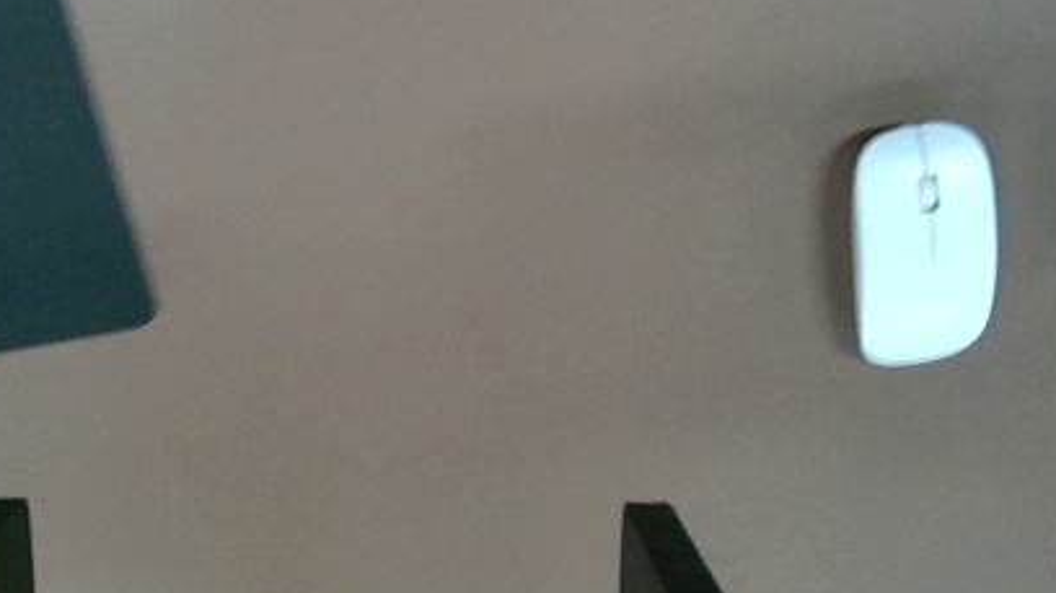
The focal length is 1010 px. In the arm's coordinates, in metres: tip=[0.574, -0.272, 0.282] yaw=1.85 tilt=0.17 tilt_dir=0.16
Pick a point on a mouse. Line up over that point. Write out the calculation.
Mouse: pixel (925, 179)
Going straight down, the gripper lands at: (377, 153)
Gap right in the image ≈ 0.232 m
Gap up in the image ≈ -0.011 m
Image right, in the arm's axes = (cos(yaw), sin(yaw)) = (cos(1.85), sin(1.85)) = (-0.276, 0.961)
Image up, in the arm's axes = (-sin(yaw), cos(yaw)) = (-0.961, -0.276)
Move = gap right × image right + gap up × image up = 0.232 × (-0.276, 0.961) + (-0.011) × (-0.961, -0.276) = (-0.053, 0.226) m
Target = tip + move = (0.574, -0.272) + (-0.053, 0.226) = (0.521, -0.046) m
Length of the move = √((-0.053)² + 0.226²) = 0.232 m
Already lined up (within 0.02 m)? 0.232 ≥ 0.02, so no
